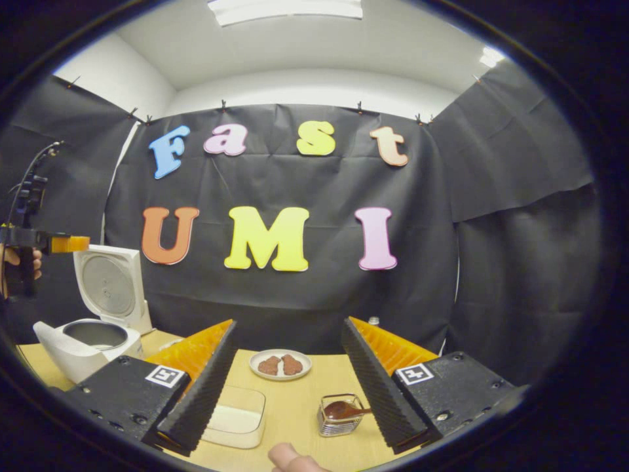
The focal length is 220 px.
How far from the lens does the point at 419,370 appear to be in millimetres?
66

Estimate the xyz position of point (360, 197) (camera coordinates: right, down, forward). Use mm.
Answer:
(212, -198, 937)

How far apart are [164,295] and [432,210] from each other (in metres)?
1.352

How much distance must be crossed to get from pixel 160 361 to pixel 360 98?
1.586m

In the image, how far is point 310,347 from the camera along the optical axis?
77.5 centimetres

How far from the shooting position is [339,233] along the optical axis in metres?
0.898

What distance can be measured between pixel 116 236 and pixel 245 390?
0.977m

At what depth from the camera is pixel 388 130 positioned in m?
1.025

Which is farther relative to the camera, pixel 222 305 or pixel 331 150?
pixel 331 150

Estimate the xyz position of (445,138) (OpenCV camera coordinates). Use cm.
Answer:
(78.0, -62.8, 91.4)

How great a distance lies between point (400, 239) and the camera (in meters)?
0.904

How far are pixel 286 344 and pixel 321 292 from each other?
29.5cm

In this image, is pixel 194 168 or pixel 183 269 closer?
pixel 183 269

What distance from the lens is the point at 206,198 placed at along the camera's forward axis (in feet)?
2.789

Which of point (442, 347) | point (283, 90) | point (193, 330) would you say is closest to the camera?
point (193, 330)

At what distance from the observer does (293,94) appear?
40.69 inches

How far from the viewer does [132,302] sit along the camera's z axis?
34.9cm
